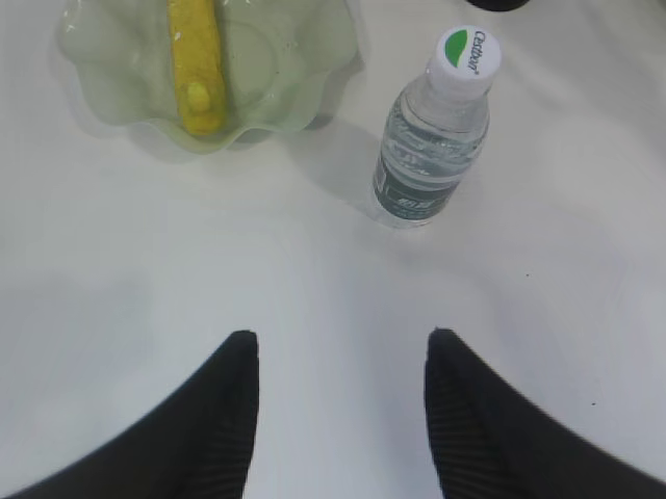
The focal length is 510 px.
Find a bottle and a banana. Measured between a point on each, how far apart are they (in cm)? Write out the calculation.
Bottle: at (429, 146), depth ≈ 28.4 cm
Banana: at (196, 53), depth ≈ 39.7 cm
Difference across the image ≈ 18.3 cm
Depth difference = 39.7 - 28.4 = 11.3 cm
Distance = √(difference across the image² + depth difference²) = √(18.3² + 11.3²) = 21.5 cm
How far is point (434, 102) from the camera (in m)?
0.260
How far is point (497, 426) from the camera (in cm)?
7.9
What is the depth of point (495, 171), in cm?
41.7
